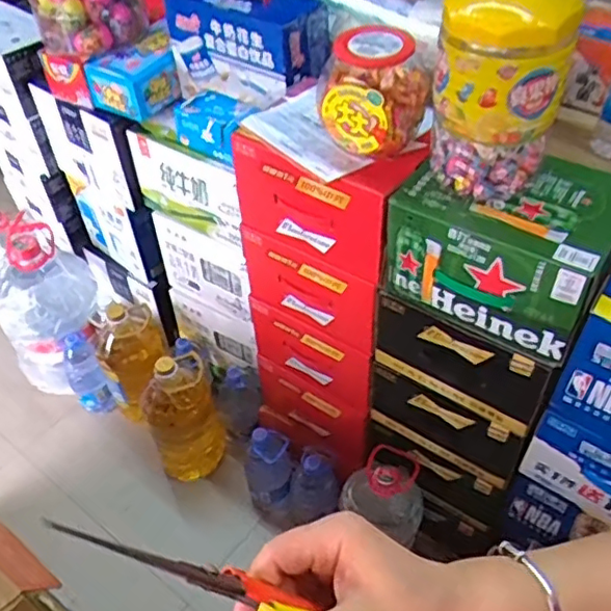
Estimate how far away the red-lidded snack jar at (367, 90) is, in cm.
86.1
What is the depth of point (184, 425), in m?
1.379
